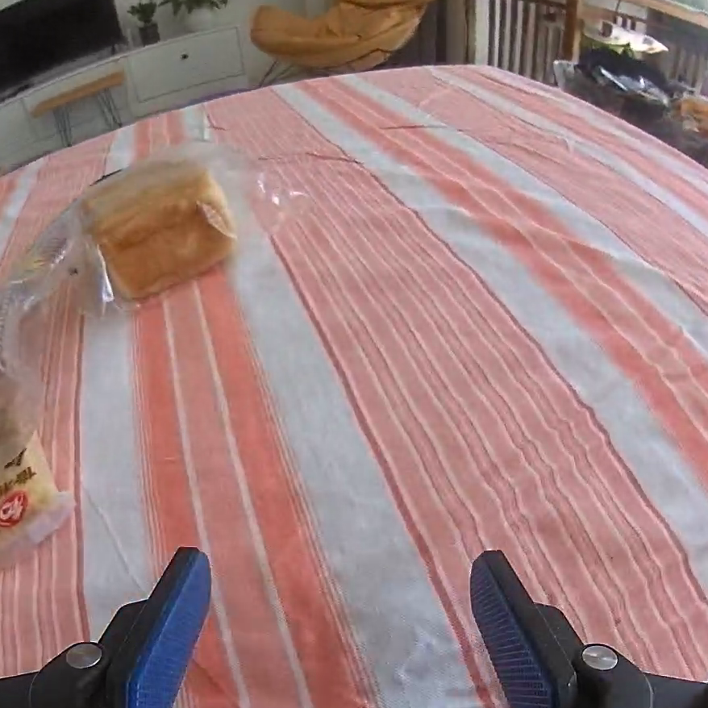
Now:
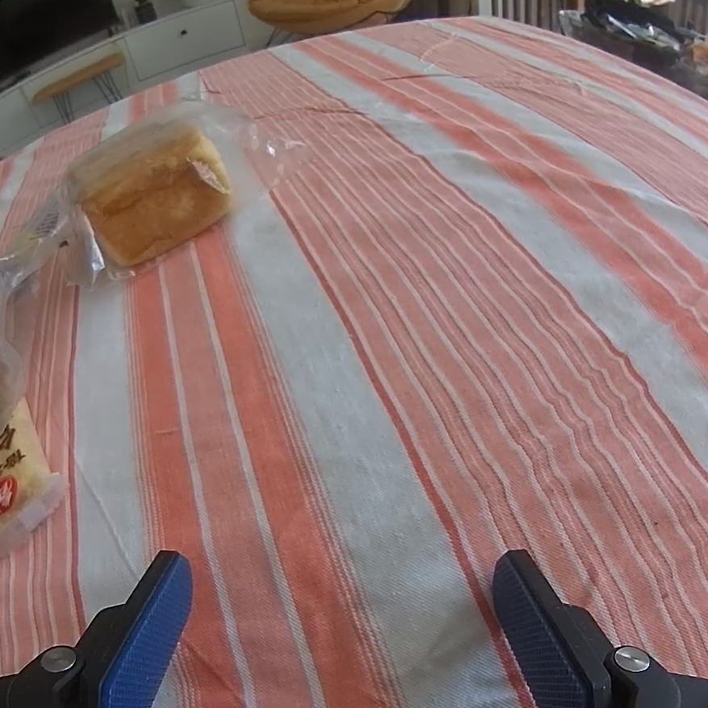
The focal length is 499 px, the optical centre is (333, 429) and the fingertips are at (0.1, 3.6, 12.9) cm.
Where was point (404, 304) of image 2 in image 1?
[391, 353]
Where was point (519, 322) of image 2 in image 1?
[495, 375]
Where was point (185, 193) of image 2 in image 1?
[191, 233]
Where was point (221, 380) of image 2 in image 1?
[221, 414]
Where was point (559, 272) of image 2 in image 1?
[534, 328]
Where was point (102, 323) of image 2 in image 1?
[107, 352]
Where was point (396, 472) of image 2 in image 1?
[380, 506]
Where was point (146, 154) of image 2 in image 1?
[158, 192]
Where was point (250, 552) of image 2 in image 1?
[247, 572]
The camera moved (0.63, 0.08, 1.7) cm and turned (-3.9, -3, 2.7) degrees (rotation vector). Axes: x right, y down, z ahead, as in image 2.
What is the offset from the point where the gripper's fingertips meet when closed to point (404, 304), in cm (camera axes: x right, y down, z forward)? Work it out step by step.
Same point in image 1: (391, 353)
Lens distortion: too large to triangulate
Estimated depth ≈ 17.7 cm
Right of the camera ≈ 2.6 cm
Down from the camera ≈ -4.6 cm
From the fingertips = (right, down, depth) - fingertips = (2.6, -4.6, 17.7) - (0.1, 3.6, 12.9) = (2.5, -8.2, 4.8) cm
If I closed now, would that point be between the fingertips? no
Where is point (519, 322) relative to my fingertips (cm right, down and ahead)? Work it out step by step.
Same point in image 1: (495, 375)
Lens distortion: too large to triangulate
Estimated depth ≈ 16.5 cm
Right of the camera ≈ 6.6 cm
Down from the camera ≈ -3.8 cm
From the fingertips = (right, down, depth) - fingertips = (6.6, -3.8, 16.5) - (0.1, 3.6, 12.9) = (6.5, -7.4, 3.6) cm
If I closed now, would that point be between the fingertips? no
